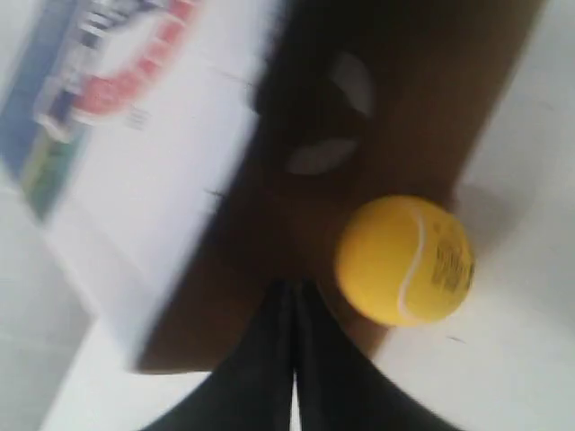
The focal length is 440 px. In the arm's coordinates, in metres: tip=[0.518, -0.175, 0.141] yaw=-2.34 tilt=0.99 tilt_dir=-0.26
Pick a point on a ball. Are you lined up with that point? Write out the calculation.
Ball: pixel (404, 260)
Going straight down, the gripper lands at: (449, 357)
Error right in the image: about 0.010 m, ignoring height (the point only appears left of the landing spot because of the viewpoint)
Error up in the image: about 0.029 m
Image right, in the arm's axes = (cos(yaw), sin(yaw)) = (cos(-2.34), sin(-2.34)) = (-0.696, -0.718)
Image up, in the arm's axes = (-sin(yaw), cos(yaw)) = (0.718, -0.696)
Move = error right * image right + error up * image up = 0.010 * (-0.696, -0.718) + 0.029 * (0.718, -0.696) = (0.014, -0.027) m
Target = tip + move = (0.518, -0.175) + (0.014, -0.027) = (0.532, -0.202) m
Length of the move = sqrt(0.014^2 + (-0.027)^2) = 0.030 m
Lined up (within 0.02 m)? 0.030 >= 0.02, so no
